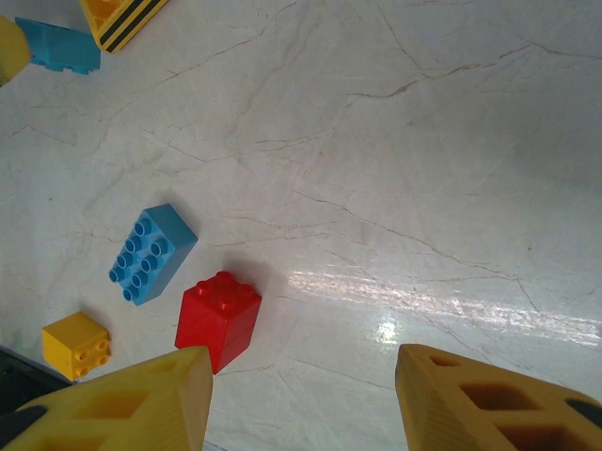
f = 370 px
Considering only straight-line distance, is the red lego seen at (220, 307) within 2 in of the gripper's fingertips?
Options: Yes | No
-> No
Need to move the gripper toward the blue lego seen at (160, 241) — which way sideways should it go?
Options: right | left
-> left
